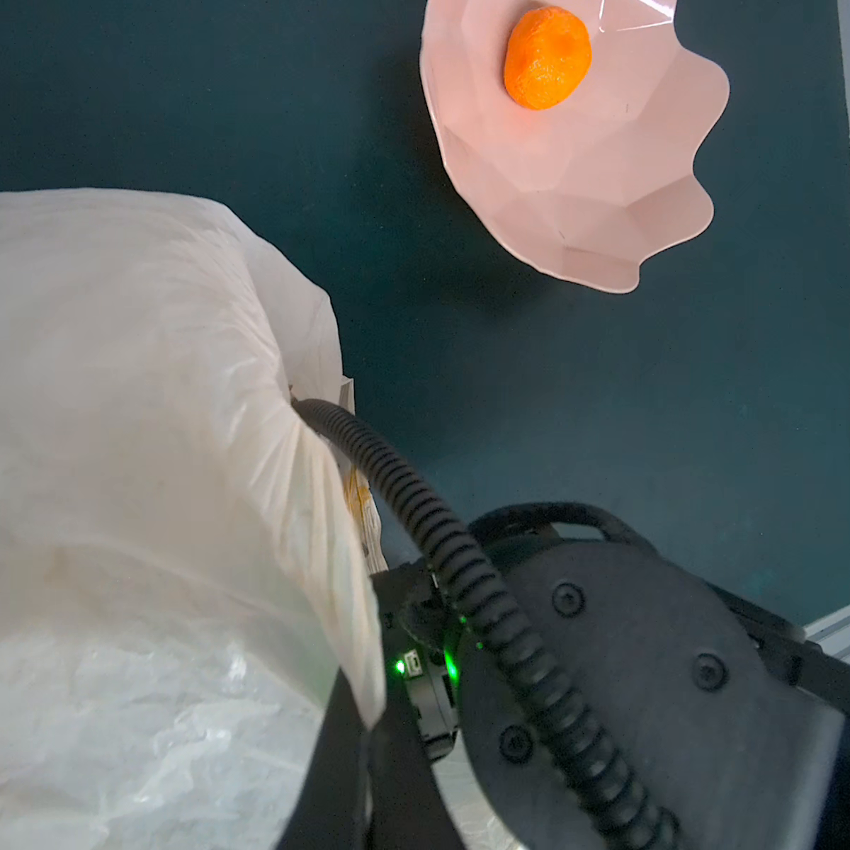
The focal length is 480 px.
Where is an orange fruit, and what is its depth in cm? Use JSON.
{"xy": [550, 54], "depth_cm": 31.5}
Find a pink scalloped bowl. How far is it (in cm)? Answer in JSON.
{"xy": [578, 184], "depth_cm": 36.0}
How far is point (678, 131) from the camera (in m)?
0.352
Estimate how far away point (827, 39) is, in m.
0.478
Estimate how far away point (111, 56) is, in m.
0.270
